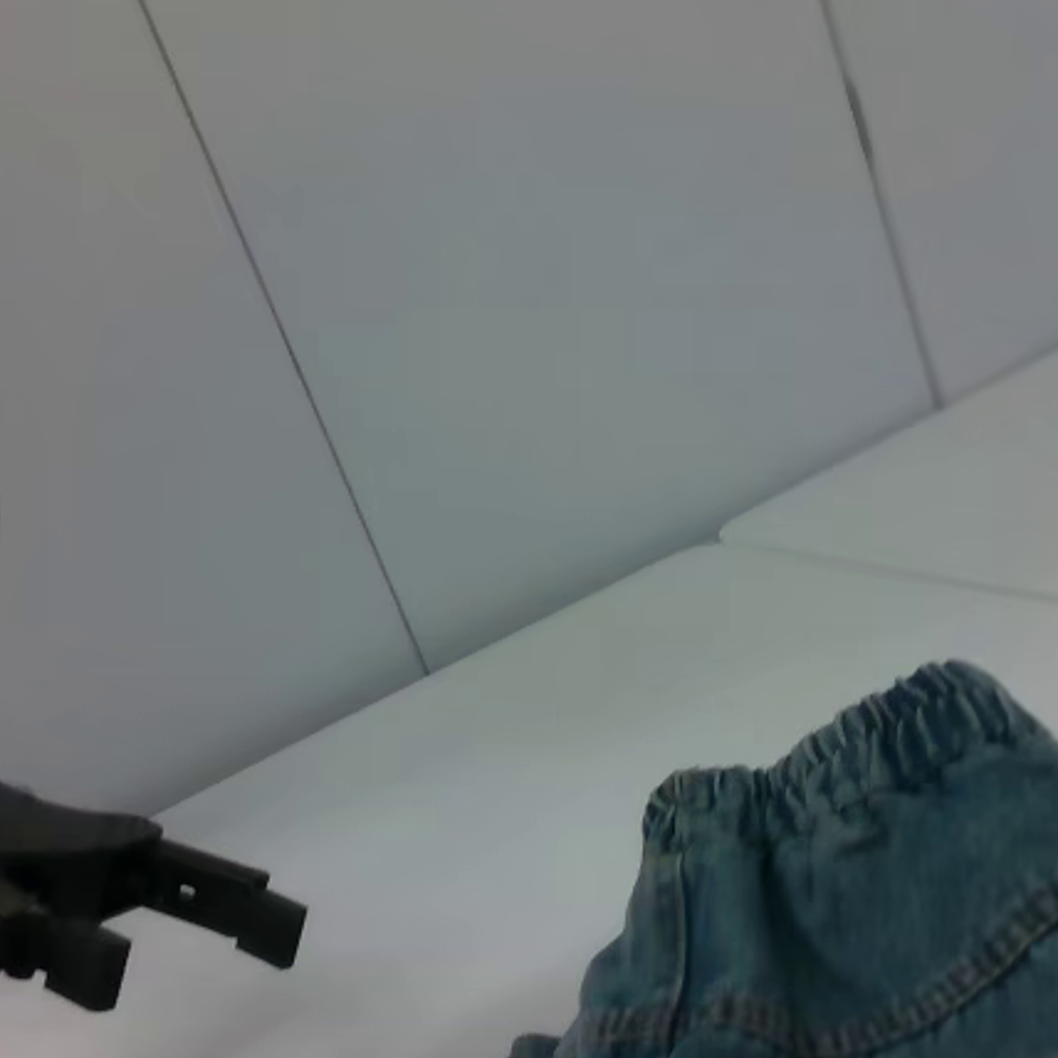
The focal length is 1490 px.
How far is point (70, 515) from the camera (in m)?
0.818
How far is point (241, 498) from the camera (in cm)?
85.2
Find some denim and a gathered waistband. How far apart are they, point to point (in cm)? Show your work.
Denim: pixel (918, 950), depth: about 37.2 cm
Gathered waistband: pixel (891, 745), depth: about 40.5 cm
Gap in the image plane: about 4.7 cm
Depth gap = 40.5 - 37.2 = 3.3 cm
Total distance = sqrt(gap in the image plane^2 + depth gap^2) = sqrt(4.7^2 + 3.3^2) = 5.7 cm
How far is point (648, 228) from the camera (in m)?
0.912
